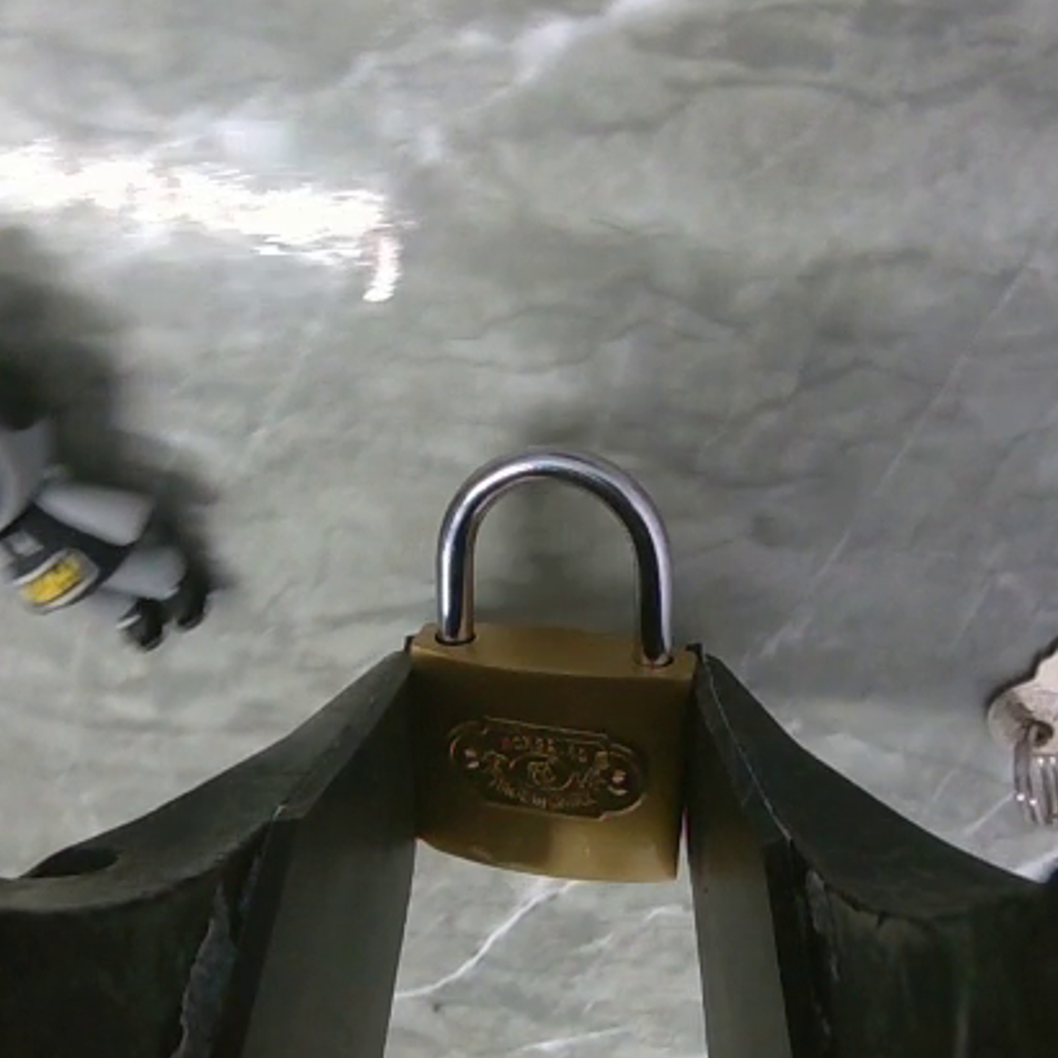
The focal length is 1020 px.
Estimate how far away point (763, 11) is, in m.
0.10
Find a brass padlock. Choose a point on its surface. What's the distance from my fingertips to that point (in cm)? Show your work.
Where the fingertips would meet: pixel (551, 674), depth ≈ 14.9 cm
Brass padlock: pixel (549, 727), depth ≈ 13.3 cm
Ahead = object depth - fingertip depth = 13.3 - 14.9 = -1.6 cm
Right of the fingertips ≈ 0.0 cm
Down from the fingertips ≈ 0.5 cm
Straight-line distance = √(ahead² + right² + down²) = √((-1.6)² + 0.0² + 0.5²) = 1.7 cm
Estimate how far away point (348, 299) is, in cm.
12.5
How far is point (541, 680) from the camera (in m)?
0.13
